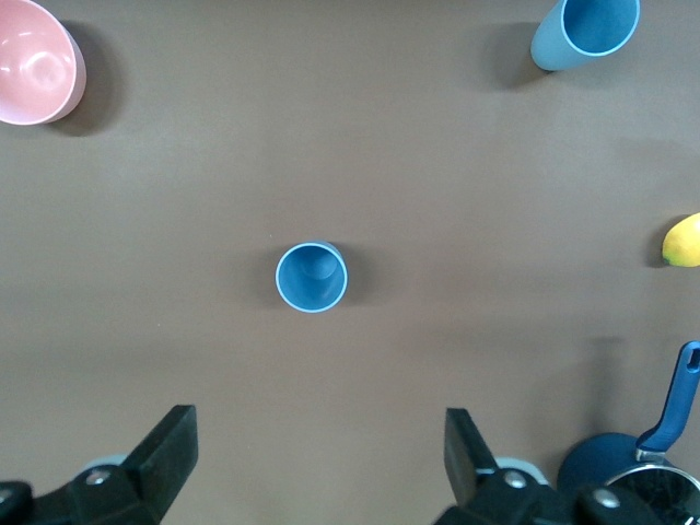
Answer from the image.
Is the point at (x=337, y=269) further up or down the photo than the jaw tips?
In the photo, the point at (x=337, y=269) appears further up.
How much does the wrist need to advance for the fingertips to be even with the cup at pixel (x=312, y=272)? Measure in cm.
The cup at pixel (x=312, y=272) is 40.6 centimetres ahead.
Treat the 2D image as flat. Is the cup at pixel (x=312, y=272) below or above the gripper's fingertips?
In the 2D image, the cup at pixel (x=312, y=272) is above the gripper's fingertips.
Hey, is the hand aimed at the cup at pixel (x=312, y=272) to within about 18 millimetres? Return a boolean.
False
